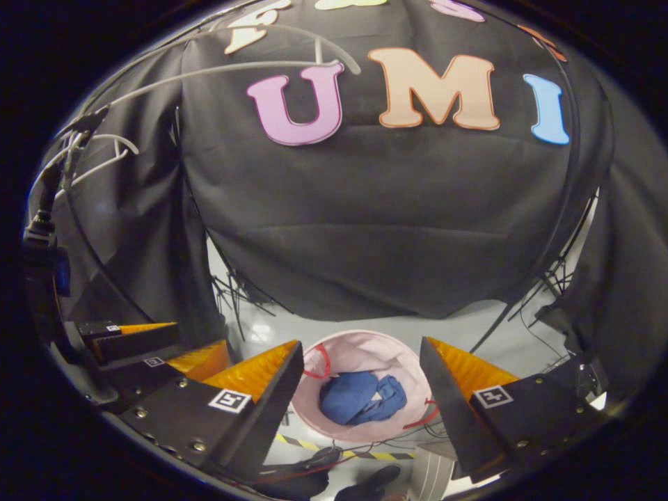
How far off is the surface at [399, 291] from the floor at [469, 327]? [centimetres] 51.6 centimetres
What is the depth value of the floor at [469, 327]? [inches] 37.1 inches
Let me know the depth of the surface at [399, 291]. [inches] 34.4 inches
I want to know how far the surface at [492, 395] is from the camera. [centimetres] 5.4 centimetres
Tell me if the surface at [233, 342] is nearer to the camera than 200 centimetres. yep
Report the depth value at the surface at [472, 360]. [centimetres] 9.6 centimetres
